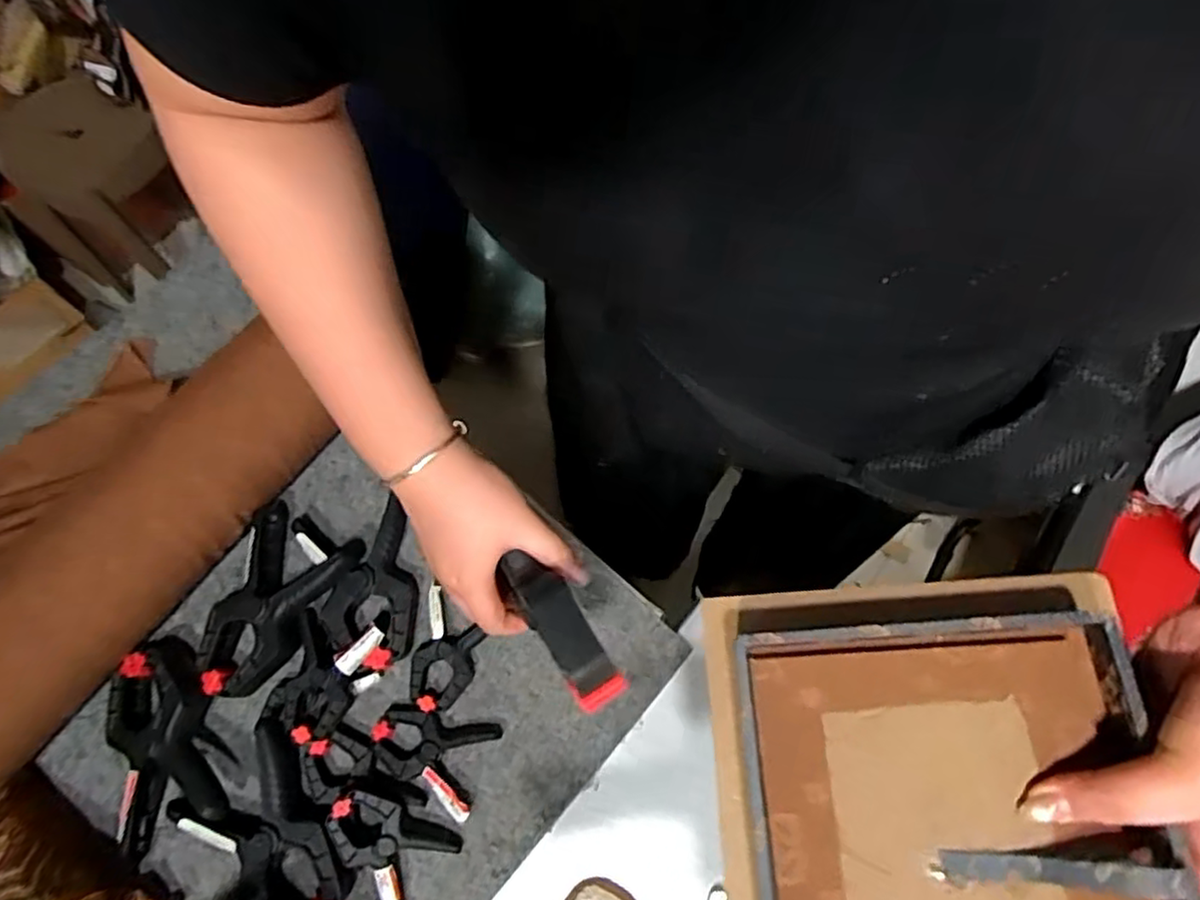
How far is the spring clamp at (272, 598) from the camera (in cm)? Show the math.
Endpoints: (289, 515), (201, 687)
Physical size ~ 17.9 cm
Apparent size = sqrt((289 - 201)**2 + (687 - 515)**2) = 193 px
Focal length ~ 680 px
Distance = focal length * physical size / apparent size = 680 * 17.9 / 193 = 63.1 cm
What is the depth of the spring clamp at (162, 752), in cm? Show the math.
Endpoints: (175, 636), (137, 863)
Physical size ~ 20.2 cm
Apparent size = sqrt((175 - 137)**2 + (863 - 636)**2) = 230 px
Distance = focal length * physical size / apparent size = 680 * 20.2 / 230 = 59.7 cm
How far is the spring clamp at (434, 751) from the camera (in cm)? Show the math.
Endpoints: (392, 705), (463, 823)
Physical size ~ 12.2 cm
Apparent size = sqrt((463 - 392)**2 + (823 - 705)**2) = 138 px
Distance = focal length * physical size / apparent size = 680 * 12.2 / 138 = 60.1 cm
